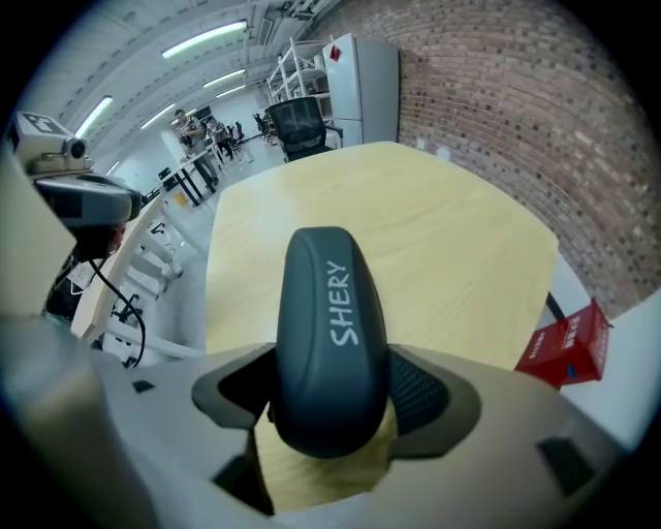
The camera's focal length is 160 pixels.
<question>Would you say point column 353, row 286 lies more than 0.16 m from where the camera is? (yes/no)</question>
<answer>no</answer>
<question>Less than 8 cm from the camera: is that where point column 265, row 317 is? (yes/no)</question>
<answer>no</answer>
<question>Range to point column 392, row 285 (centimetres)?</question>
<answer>Around 14.0 cm.</answer>
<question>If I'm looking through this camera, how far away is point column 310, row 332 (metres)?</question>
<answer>Somewhere near 0.084 m.</answer>
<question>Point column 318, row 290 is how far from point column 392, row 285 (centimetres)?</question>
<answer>Roughly 7.8 cm.</answer>
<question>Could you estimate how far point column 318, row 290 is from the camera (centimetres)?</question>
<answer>Around 9.6 cm.</answer>
